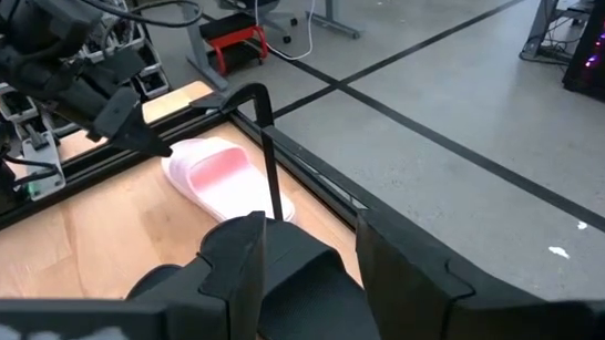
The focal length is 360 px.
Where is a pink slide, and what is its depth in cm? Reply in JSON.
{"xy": [213, 174], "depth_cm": 49.7}
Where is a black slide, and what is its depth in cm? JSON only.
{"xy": [316, 322], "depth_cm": 29.5}
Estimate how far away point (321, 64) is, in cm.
256.0
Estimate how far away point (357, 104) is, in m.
2.125
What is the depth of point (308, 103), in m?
2.207
